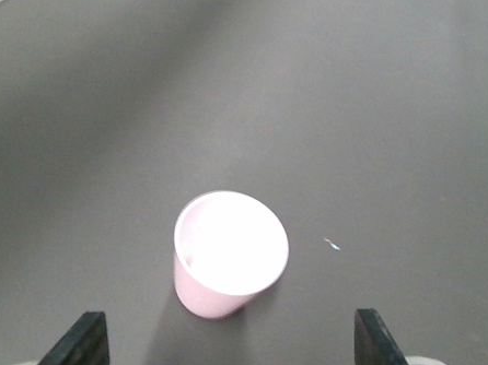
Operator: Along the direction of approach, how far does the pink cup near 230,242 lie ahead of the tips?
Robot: approx. 15.3 cm
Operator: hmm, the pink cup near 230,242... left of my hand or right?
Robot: left
